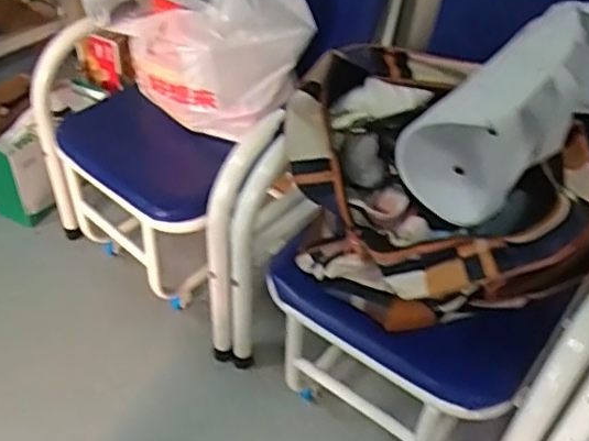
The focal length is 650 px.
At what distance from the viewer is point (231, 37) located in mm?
1137

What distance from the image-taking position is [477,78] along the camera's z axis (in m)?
0.871

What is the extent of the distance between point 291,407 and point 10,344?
2.726ft

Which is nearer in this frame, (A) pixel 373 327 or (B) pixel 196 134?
(A) pixel 373 327

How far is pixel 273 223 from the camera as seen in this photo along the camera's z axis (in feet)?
3.944

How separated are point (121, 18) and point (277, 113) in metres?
0.343

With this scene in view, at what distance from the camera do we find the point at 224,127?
4.050ft

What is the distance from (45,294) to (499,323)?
3.687ft

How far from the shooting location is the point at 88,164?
4.115 feet

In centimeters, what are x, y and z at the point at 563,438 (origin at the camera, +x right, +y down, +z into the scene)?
(35.2, 28.6, 87.4)

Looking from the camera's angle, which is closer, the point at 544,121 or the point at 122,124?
the point at 544,121

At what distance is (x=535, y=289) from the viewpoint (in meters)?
0.996

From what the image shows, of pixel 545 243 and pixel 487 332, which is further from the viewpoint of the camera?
pixel 487 332

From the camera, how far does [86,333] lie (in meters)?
1.645

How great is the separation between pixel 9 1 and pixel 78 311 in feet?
2.495

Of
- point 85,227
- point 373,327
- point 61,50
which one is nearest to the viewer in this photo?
point 373,327

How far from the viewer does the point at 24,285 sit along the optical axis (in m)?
1.632

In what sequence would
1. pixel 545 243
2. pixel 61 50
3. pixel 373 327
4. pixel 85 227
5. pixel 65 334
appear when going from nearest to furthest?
pixel 545 243
pixel 373 327
pixel 61 50
pixel 85 227
pixel 65 334

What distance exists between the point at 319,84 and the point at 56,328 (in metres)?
1.056

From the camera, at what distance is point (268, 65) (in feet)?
3.949

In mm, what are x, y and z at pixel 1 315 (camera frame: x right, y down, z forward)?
(-769, 249, 1665)

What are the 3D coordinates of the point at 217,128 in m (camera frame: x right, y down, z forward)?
(-0.147, -0.176, 1.230)

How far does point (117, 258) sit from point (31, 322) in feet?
1.057
